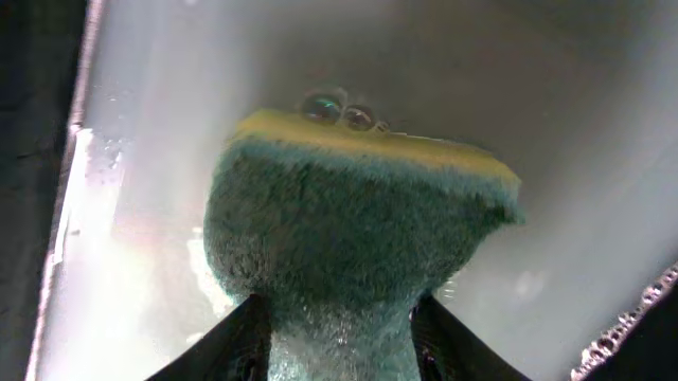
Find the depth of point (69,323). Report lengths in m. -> 0.112
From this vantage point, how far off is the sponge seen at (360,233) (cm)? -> 7.5
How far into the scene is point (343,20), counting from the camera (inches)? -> 3.1
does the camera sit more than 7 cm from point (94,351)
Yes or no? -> Yes.
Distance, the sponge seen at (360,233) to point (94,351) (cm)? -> 10.8
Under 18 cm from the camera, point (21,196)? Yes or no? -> Yes.
